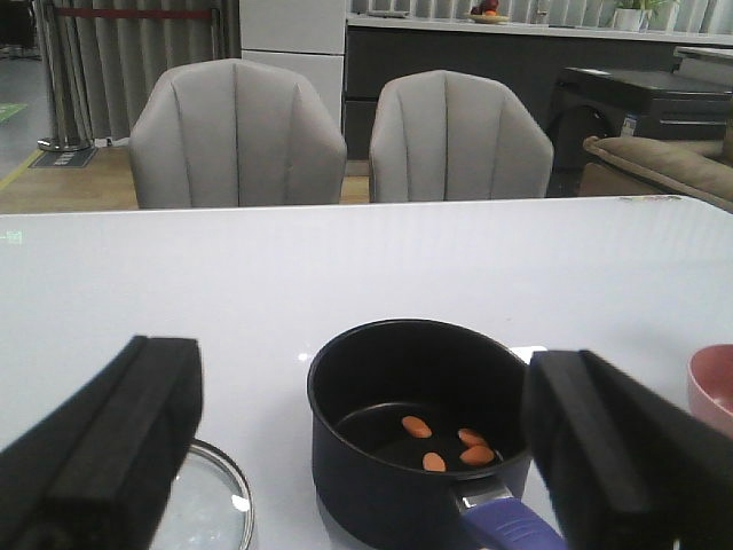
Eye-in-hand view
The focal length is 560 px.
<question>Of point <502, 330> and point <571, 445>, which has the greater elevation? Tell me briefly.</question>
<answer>The one that's higher is point <571, 445>.</answer>
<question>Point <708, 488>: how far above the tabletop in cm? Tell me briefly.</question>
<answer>Point <708, 488> is 28.6 cm above the tabletop.</answer>
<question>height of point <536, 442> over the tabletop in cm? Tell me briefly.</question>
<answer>Relative to the tabletop, the height of point <536, 442> is 26.8 cm.</answer>
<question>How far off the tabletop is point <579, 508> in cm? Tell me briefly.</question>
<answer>Measured up from the tabletop, point <579, 508> is at 27.1 cm.</answer>
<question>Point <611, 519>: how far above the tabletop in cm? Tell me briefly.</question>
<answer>Point <611, 519> is 27.7 cm above the tabletop.</answer>
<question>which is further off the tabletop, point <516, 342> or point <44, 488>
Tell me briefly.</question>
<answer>Of point <516, 342> and point <44, 488>, point <44, 488> is higher.</answer>
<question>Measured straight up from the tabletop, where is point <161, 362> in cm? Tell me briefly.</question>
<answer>Relative to the tabletop, the height of point <161, 362> is 28.0 cm.</answer>
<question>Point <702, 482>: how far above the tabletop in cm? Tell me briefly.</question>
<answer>Relative to the tabletop, the height of point <702, 482> is 28.6 cm.</answer>
